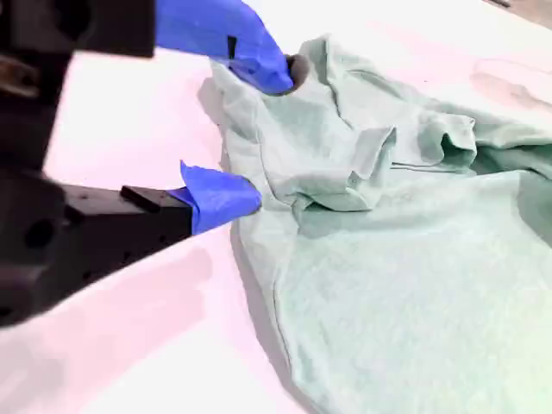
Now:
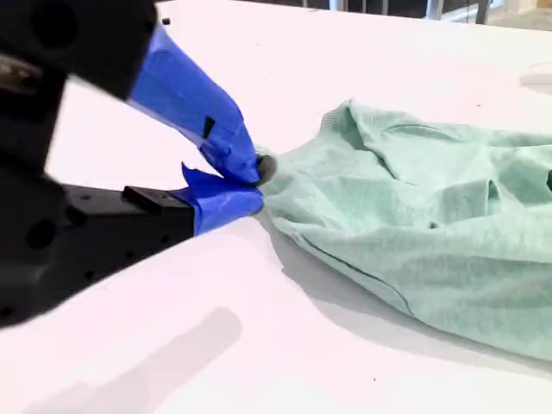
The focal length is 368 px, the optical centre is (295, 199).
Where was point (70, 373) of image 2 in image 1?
out of view
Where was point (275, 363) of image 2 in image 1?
[192, 293]
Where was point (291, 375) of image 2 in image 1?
[204, 304]
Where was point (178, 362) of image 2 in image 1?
[103, 284]
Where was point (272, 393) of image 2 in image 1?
[186, 317]
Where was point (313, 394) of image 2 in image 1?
[220, 320]
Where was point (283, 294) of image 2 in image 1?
[209, 236]
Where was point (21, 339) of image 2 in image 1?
out of view
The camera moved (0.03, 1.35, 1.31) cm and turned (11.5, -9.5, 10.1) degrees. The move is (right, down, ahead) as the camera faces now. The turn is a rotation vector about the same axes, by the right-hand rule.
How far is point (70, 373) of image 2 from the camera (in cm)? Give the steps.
In image 1: out of view, so can't triangulate
Depth by eye: about 12.9 cm
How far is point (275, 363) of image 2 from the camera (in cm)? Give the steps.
In image 1: (192, 293)
Lens distortion: too large to triangulate
Depth by eye: about 12.6 cm
